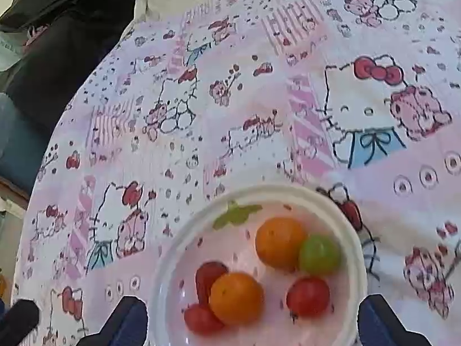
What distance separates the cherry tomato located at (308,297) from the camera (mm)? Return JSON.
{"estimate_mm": 246}
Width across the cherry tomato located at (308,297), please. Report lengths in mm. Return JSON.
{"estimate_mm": 32}
